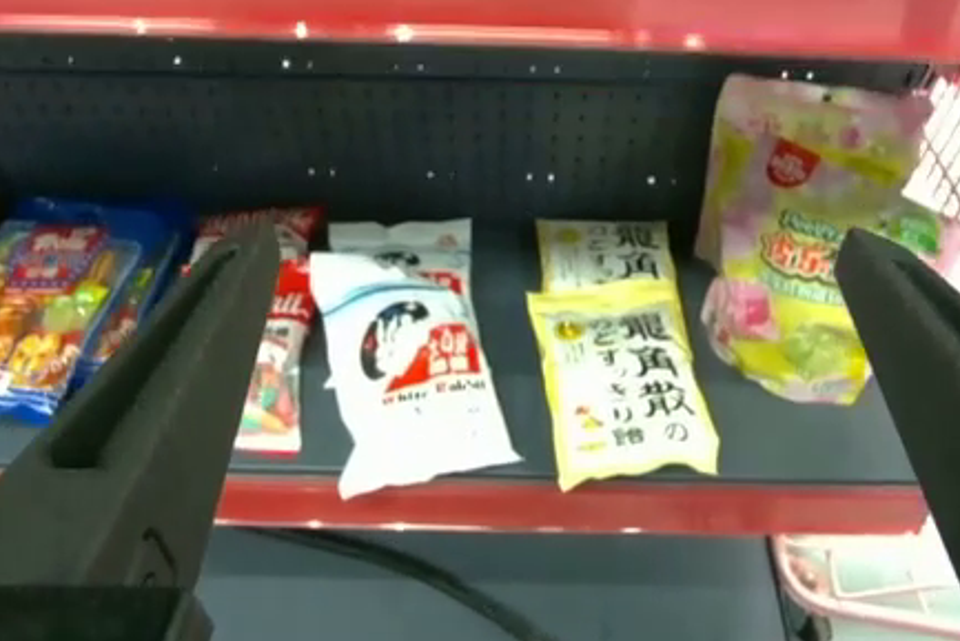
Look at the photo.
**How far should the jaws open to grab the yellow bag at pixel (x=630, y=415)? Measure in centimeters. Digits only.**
11.4

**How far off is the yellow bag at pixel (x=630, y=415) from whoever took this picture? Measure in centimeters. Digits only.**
54.3

